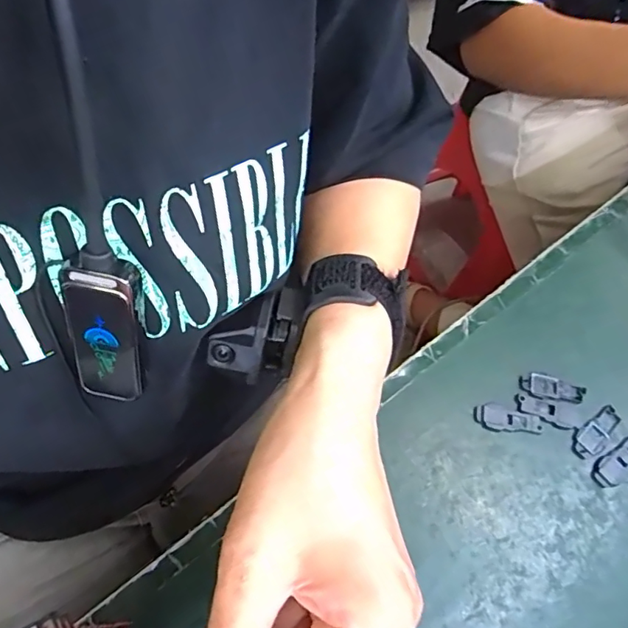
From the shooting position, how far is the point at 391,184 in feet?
1.002

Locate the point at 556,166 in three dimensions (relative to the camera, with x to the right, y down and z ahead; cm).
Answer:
(30.2, -18.4, 69.1)

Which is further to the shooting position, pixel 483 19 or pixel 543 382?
pixel 483 19

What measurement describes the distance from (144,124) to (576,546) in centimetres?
31.2

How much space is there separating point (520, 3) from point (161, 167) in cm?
51.2

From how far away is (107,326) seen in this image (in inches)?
7.46

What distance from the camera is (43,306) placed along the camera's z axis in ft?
0.630

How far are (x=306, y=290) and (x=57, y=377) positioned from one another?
0.126 m

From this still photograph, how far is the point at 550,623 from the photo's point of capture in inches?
11.18

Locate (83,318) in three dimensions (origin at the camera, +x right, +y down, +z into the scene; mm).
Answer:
(-85, 2, 188)

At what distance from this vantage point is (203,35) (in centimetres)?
17.6

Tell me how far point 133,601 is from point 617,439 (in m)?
0.298

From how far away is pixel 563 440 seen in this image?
33.2cm

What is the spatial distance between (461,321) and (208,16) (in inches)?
9.78

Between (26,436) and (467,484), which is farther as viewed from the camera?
(467,484)

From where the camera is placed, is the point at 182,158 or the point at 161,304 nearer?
the point at 182,158

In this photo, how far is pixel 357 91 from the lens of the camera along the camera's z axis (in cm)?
26.0

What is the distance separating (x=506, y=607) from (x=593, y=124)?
1.971 ft

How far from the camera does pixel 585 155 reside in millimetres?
677

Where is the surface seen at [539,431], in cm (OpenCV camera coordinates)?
(13.9, 7.3, 33.1)

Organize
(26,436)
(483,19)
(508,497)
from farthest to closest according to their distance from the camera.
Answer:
(483,19), (508,497), (26,436)

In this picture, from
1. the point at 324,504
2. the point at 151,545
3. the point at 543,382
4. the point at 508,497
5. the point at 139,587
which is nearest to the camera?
the point at 324,504

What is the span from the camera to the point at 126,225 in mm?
185
